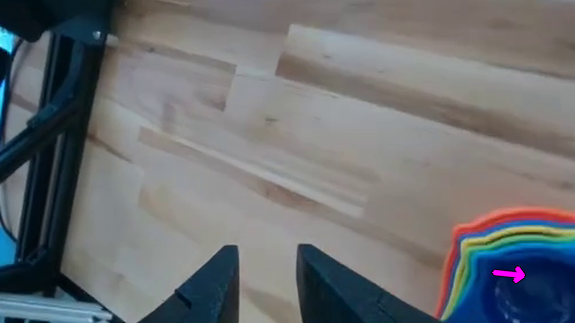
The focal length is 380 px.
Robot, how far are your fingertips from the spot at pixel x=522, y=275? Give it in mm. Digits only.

164

